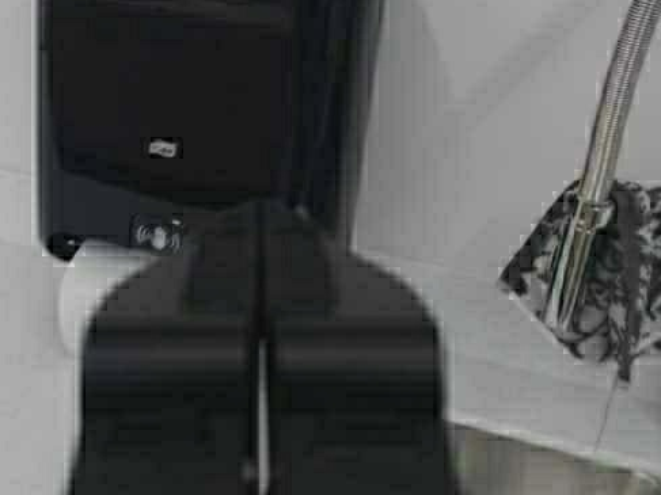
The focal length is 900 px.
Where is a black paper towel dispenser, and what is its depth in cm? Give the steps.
Position in the image: (208, 40)
Endpoints: (38, 80), (369, 84)
Size in pixels = √((369 - 38)² + (84 - 80)²) = 331 px
True size ≈ 29.6 cm
Depth = focal length · true size / size in pixels = 900 · 29.6 / 331 = 80.5 cm
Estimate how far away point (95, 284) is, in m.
0.842
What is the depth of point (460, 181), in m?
0.890
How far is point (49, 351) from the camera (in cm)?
88.8
